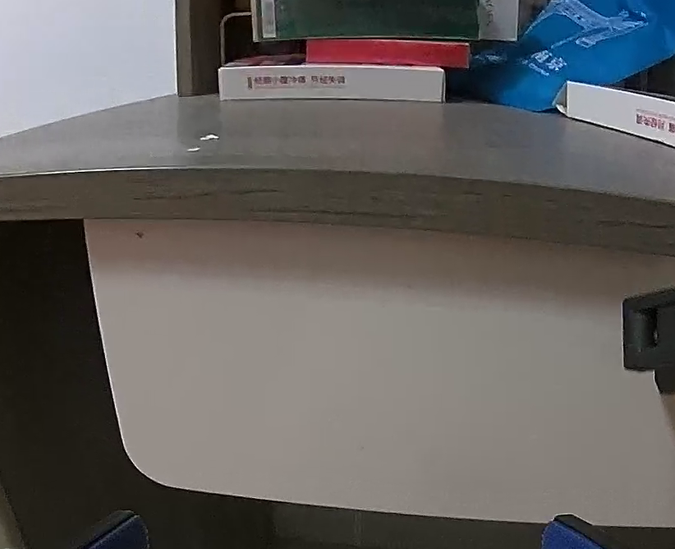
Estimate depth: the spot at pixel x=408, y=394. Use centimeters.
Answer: Close to 21.8 cm.
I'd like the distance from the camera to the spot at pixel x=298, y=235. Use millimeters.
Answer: Roughly 204 mm from the viewpoint.
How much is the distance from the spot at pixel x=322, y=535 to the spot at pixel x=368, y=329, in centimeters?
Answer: Roughly 84.3 cm.
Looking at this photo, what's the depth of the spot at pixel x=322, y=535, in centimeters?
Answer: 94.9 cm.
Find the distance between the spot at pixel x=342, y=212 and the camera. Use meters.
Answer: It's roughly 0.186 m from the lens.
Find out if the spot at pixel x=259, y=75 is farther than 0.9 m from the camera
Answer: no
